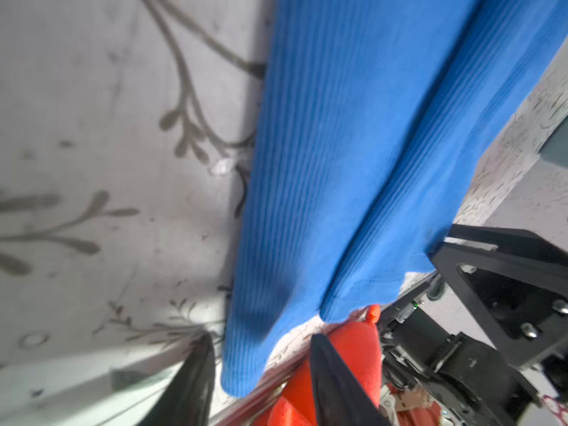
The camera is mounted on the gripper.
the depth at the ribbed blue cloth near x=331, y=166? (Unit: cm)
Around 6.6 centimetres.
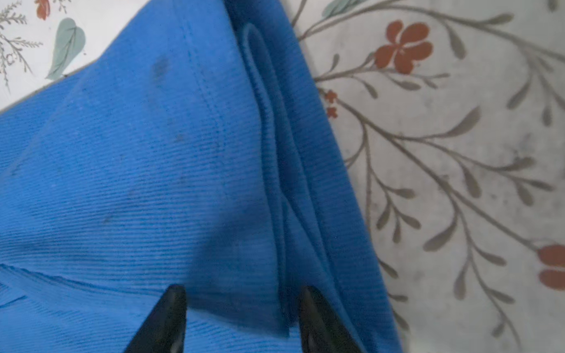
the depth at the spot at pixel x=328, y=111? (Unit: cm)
Around 9.8 centimetres.
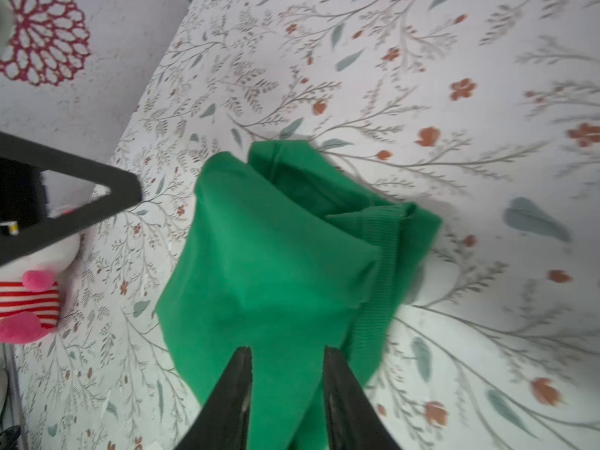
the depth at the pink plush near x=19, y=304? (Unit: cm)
Around 33.8 centimetres.
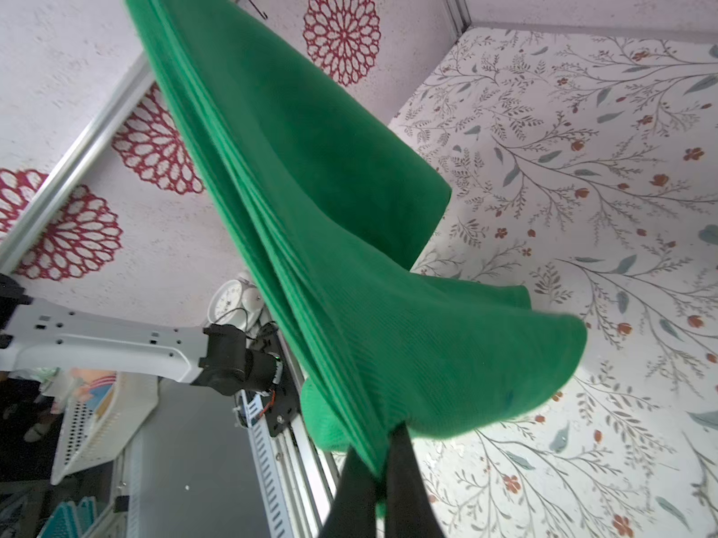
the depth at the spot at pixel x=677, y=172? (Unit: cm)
Around 30.4 centimetres.
